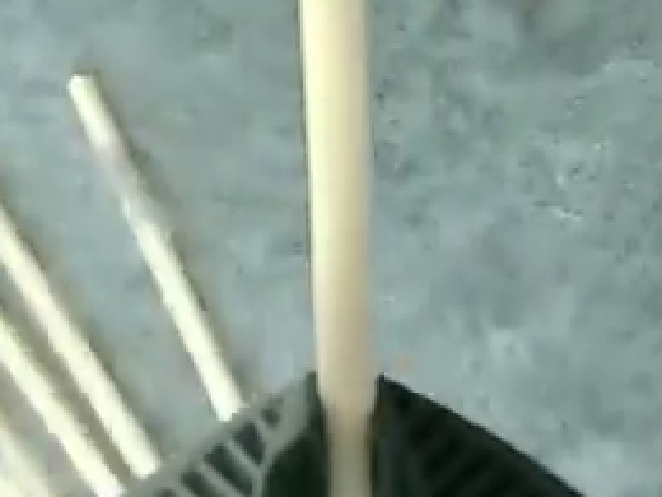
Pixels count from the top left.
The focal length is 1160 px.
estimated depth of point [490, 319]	21.5 centimeters
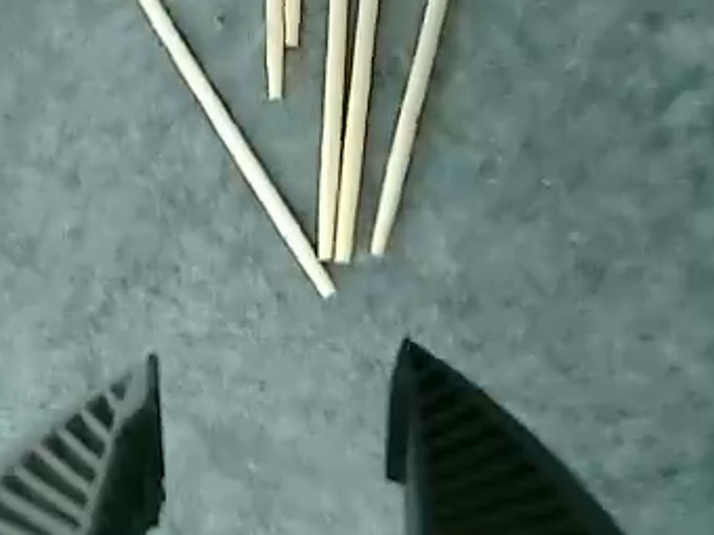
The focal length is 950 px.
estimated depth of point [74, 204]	27.4 centimeters
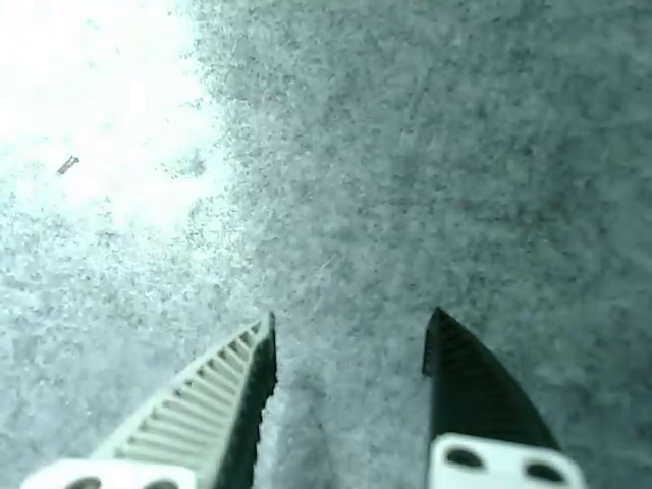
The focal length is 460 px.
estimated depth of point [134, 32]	14.5 centimeters
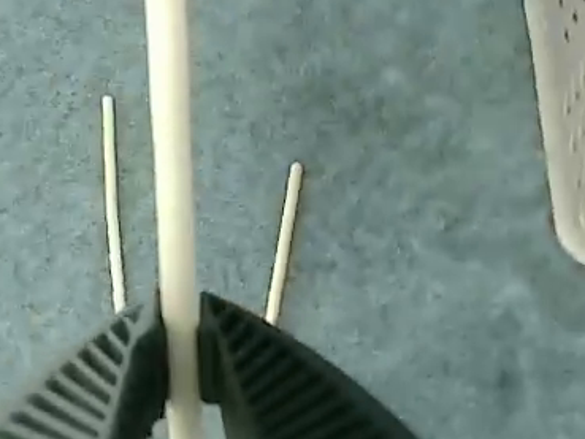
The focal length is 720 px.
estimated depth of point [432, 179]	31.8 centimeters
